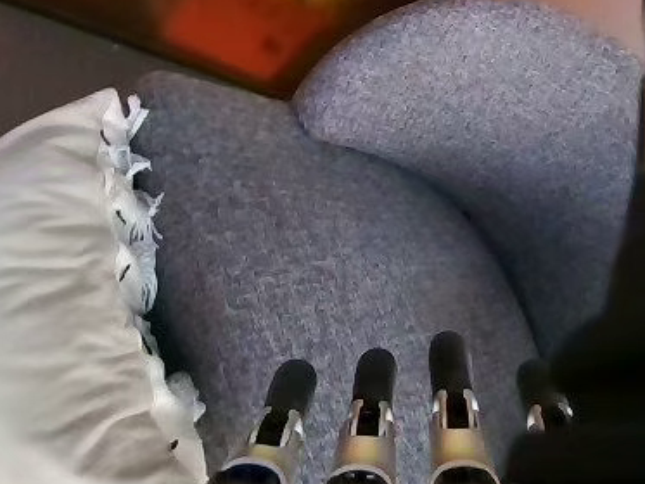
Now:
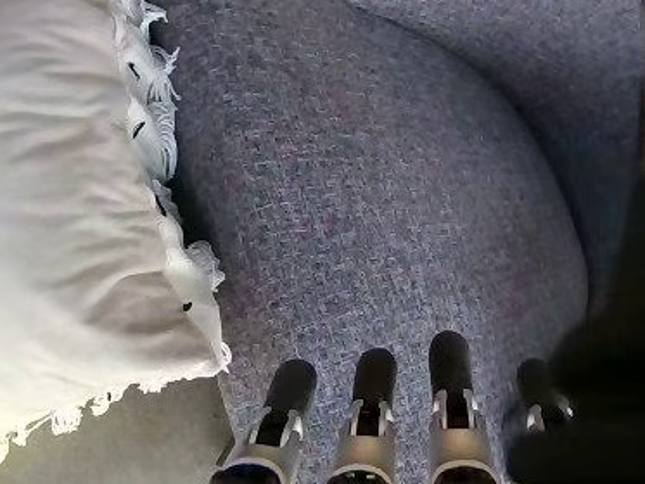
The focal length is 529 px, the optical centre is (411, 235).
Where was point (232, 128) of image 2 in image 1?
[215, 266]
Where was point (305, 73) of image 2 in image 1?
[278, 208]
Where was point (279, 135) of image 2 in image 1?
[257, 269]
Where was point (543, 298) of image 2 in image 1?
[503, 397]
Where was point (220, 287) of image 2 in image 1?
[200, 419]
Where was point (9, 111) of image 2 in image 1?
[5, 267]
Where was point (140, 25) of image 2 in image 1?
[126, 173]
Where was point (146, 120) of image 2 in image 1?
[131, 261]
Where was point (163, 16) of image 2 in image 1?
[148, 166]
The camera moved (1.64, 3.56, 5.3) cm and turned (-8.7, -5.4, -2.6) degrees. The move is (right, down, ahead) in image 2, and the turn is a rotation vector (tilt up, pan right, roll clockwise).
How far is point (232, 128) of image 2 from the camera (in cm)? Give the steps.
Same point in image 1: (215, 266)
Lens distortion: small
Corrected for the turn = (215, 266) rotated by (8.7, 5.4, 2.6) degrees = (270, 178)
Parallax in y = 178 - 128 = 50 px
Pixels from centre = 178 - 235 = -57 px
Depth = (focal length · move down - pixels from centre · move ahead) / parallax = (529 · 3.56 - (-57) · 5.3) / 50 = (1883.24 - (-302.1)) / 50 = 2185.34 / 50 = 43.7 cm
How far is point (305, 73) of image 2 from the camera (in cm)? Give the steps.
Same point in image 1: (278, 208)
Lens distortion: small
Corrected for the turn = (278, 208) rotated by (8.7, 5.4, 2.6) degrees = (331, 123)
Parallax in y = 123 - 73 = 50 px
Pixels from centre = 123 - 235 = -112 px
Depth = (focal length · move down - pixels from centre · move ahead) / parallax = (529 · 3.56 - (-112) · 5.3) / 50 = (1883.24 - (-593.6)) / 50 = 2476.84 / 50 = 49.5 cm
